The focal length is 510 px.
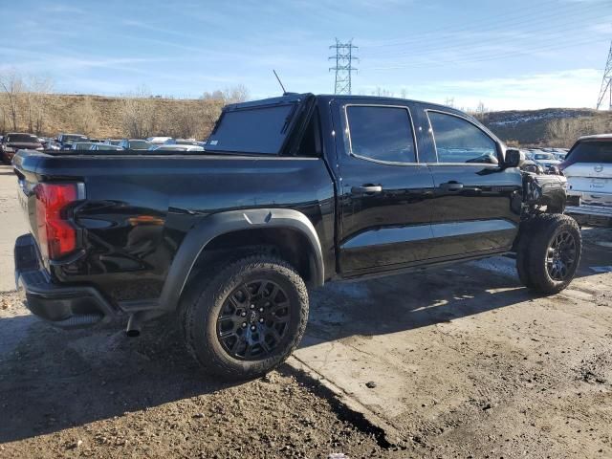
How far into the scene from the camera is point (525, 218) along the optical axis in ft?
18.3

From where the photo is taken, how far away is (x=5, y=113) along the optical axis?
60312mm

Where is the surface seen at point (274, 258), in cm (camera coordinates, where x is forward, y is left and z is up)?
(354, 22, -20)

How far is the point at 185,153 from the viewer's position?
13.6 feet

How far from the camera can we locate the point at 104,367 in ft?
12.0

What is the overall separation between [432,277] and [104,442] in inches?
174

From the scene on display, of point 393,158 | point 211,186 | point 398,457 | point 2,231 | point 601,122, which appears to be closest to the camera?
point 398,457

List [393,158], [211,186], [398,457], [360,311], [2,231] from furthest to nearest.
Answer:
1. [2,231]
2. [360,311]
3. [393,158]
4. [211,186]
5. [398,457]

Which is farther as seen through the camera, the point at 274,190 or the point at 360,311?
the point at 360,311

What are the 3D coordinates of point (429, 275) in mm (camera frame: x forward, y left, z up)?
(6348, -1545, -579)

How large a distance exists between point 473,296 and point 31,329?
432 centimetres

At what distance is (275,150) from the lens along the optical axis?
4.17 meters

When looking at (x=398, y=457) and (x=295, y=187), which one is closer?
(x=398, y=457)

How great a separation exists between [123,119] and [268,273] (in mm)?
67024

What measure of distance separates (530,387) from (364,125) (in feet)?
7.54

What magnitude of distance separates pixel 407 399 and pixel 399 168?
1846mm

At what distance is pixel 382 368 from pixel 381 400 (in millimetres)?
473

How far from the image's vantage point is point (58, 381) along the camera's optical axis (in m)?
3.44

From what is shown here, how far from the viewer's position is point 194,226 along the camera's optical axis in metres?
3.14

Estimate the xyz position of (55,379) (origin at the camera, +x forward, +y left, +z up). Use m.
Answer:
(3.46, 1.70, -1.02)

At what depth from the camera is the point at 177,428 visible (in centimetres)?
291

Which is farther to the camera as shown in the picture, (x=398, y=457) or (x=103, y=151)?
(x=103, y=151)

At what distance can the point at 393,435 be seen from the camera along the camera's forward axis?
2.87 m
